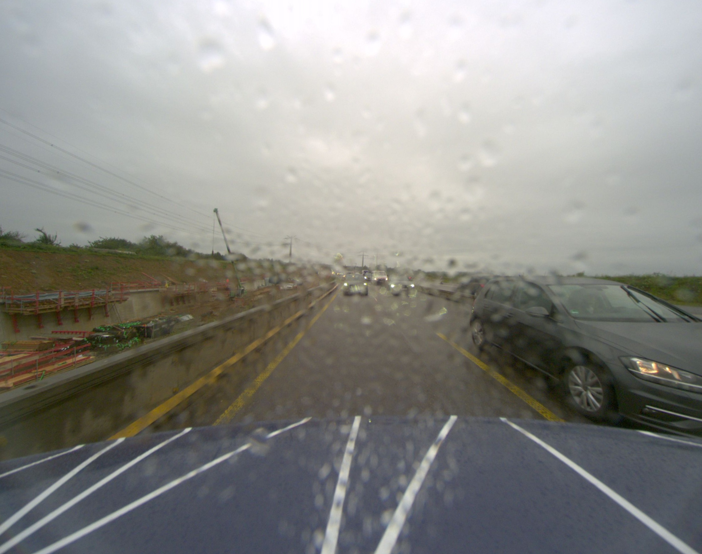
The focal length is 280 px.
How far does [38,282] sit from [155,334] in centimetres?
1925

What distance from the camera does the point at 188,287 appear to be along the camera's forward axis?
54686 mm

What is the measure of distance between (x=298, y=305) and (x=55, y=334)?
29556mm

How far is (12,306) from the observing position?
27795 millimetres

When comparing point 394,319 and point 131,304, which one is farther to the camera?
point 131,304

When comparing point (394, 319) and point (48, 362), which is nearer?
point (394, 319)

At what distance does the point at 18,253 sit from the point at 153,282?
1610 cm

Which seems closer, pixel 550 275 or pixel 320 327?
pixel 320 327

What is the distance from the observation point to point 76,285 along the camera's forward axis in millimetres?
37550

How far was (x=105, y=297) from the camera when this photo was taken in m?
36.6

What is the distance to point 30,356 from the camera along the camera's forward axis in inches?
805

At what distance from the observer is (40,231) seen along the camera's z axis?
49243mm

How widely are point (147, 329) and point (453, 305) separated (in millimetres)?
27819

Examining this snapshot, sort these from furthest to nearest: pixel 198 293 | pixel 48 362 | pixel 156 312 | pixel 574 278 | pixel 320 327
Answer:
pixel 198 293 → pixel 156 312 → pixel 574 278 → pixel 48 362 → pixel 320 327

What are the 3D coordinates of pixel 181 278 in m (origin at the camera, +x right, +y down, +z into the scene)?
(-35.07, 0.24, 60.20)

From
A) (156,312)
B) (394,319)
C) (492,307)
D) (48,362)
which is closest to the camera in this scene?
(492,307)

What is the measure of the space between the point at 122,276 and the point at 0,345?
21.5 meters

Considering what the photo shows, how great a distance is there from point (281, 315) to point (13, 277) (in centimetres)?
4346

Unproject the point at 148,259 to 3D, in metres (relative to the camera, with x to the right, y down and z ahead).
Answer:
(-41.23, -3.56, 59.16)

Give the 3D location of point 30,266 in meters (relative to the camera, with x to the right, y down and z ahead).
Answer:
(-39.52, -1.30, 36.26)

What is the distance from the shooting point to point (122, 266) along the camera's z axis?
4944cm

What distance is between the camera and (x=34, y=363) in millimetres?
17271

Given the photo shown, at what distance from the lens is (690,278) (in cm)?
1848
